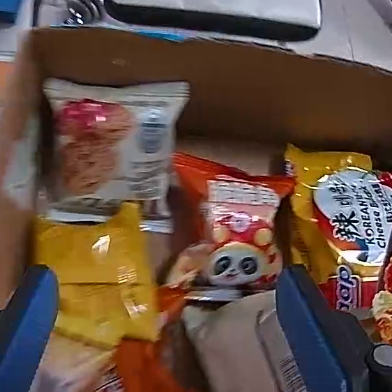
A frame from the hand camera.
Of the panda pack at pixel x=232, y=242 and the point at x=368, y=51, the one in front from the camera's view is the panda pack at pixel x=232, y=242.
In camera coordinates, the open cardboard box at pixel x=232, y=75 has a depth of 24.1 cm.
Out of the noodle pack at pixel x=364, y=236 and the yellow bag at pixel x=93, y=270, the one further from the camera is the noodle pack.
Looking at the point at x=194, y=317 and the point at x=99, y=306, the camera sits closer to the point at x=99, y=306.
